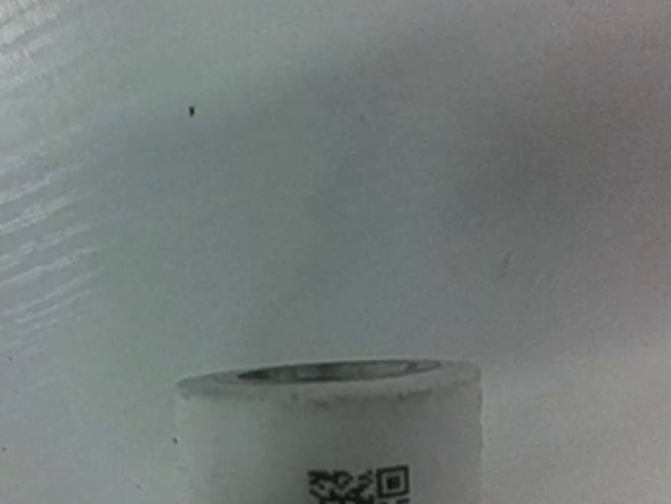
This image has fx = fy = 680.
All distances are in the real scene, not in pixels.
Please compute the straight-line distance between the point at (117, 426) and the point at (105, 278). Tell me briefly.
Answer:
Around 3.5 centimetres, point to point.
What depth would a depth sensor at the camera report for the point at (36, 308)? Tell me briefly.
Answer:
Depth: 11.5 centimetres.
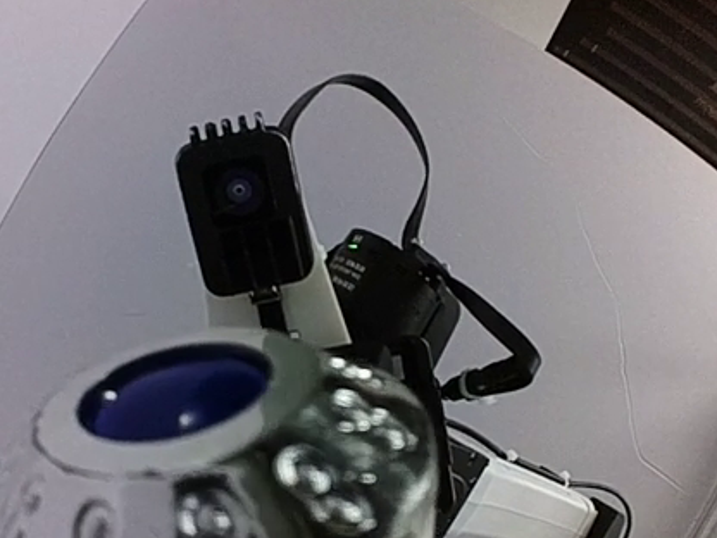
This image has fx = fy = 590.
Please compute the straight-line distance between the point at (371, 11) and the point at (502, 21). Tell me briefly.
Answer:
Around 73.0 centimetres, point to point.
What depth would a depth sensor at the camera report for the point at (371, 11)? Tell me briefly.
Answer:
Depth: 75.4 centimetres.
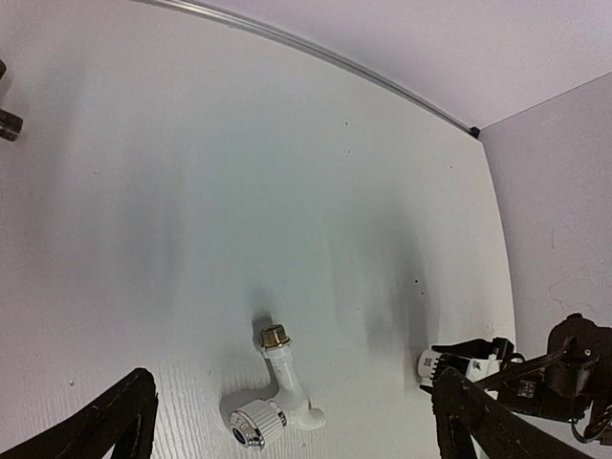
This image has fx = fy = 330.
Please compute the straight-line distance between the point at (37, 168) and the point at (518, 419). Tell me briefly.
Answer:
Around 30.5 centimetres, point to point.
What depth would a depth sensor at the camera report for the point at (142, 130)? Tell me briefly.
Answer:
Depth: 25.3 centimetres.
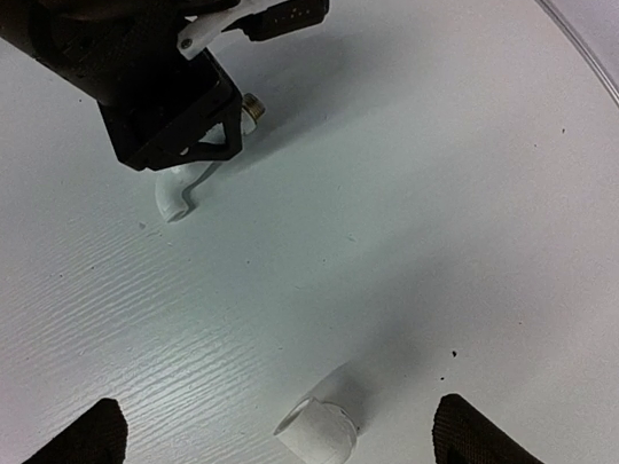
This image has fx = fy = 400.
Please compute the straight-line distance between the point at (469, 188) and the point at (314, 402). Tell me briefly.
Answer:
Around 19.4 centimetres, point to point.
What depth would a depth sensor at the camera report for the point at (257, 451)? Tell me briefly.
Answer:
Depth: 24.7 centimetres.
